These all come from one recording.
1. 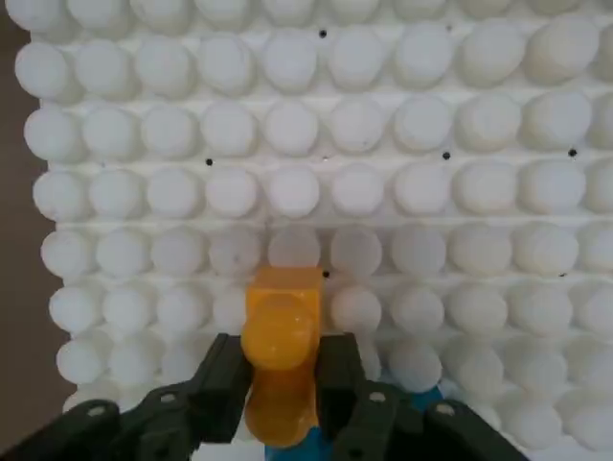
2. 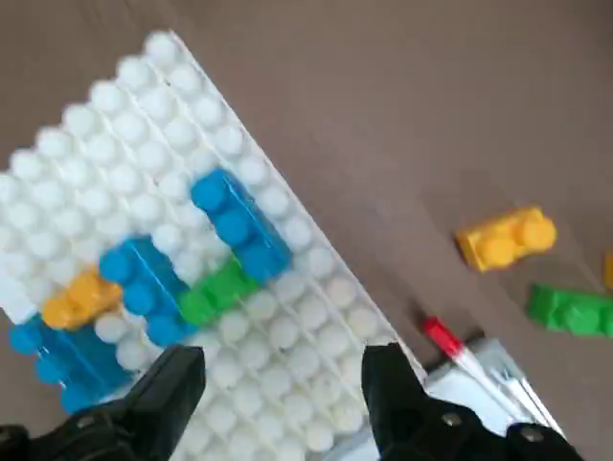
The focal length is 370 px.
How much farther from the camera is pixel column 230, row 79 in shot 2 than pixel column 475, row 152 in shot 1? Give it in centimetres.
15.8 cm
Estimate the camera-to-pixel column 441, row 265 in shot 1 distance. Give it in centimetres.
18.5 cm
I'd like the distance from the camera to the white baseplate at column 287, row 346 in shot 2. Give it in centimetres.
32.3 cm
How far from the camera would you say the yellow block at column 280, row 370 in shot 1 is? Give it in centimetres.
12.7 cm
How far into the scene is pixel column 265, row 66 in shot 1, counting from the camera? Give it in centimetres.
17.7 cm
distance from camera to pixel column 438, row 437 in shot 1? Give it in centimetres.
9.1 cm
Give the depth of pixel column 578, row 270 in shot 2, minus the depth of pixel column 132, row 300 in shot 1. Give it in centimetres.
13.3 cm
